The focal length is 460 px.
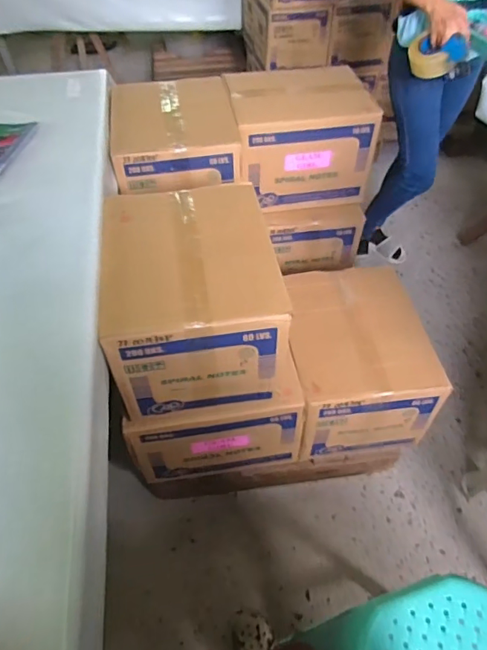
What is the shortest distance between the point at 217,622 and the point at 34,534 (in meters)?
0.826

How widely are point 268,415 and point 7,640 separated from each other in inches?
26.04

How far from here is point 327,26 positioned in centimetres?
202.1

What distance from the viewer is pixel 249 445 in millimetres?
1139

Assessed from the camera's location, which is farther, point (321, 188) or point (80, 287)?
point (321, 188)

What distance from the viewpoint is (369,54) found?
6.991 ft

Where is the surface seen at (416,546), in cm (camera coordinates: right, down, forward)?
(47.2, 60.4, 126.6)

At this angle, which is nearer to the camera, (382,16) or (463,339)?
(463,339)

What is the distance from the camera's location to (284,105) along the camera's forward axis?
1.336 m

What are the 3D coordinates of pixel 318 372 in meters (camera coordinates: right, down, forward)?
(0.176, 0.112, 1.083)

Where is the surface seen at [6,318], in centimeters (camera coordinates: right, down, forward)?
(-38.4, -1.0, 73.7)

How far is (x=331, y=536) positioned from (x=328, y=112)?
1188 millimetres

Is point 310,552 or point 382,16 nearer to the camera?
point 310,552

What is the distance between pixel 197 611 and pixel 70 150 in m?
1.184

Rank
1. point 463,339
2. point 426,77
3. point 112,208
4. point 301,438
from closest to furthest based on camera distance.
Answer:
point 112,208 < point 301,438 < point 426,77 < point 463,339

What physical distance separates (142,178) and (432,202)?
5.689 ft

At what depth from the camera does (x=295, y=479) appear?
1318 mm

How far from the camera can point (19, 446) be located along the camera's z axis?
1.995 feet

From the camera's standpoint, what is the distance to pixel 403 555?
1.258 metres

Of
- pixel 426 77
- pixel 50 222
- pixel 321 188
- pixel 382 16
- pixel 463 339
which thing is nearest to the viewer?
pixel 50 222

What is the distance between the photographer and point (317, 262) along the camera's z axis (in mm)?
1536

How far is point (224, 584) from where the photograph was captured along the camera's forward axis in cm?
121.7

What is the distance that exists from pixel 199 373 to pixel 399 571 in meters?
0.833
